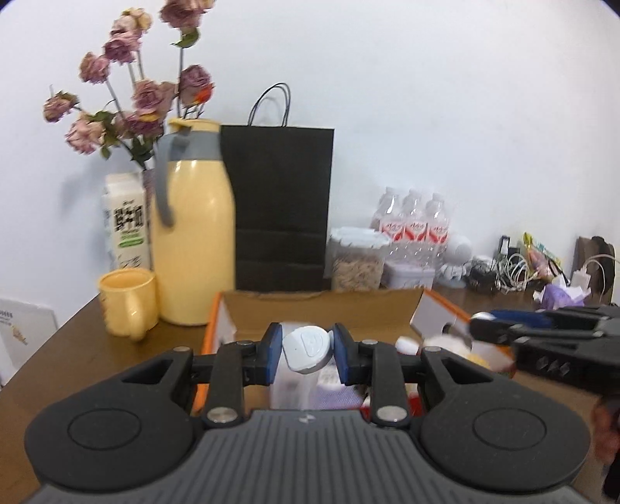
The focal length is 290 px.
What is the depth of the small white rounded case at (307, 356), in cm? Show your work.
True size ≈ 2.4 cm
Endpoints: (307, 325), (308, 374)
Apparent size = √((308 - 307)² + (374 - 325)²) = 49 px
Depth = focal length · true size / apparent size = 290 · 2.4 / 49 = 14.2 cm
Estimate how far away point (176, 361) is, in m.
0.086
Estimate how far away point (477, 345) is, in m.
0.316
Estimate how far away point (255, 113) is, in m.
0.578
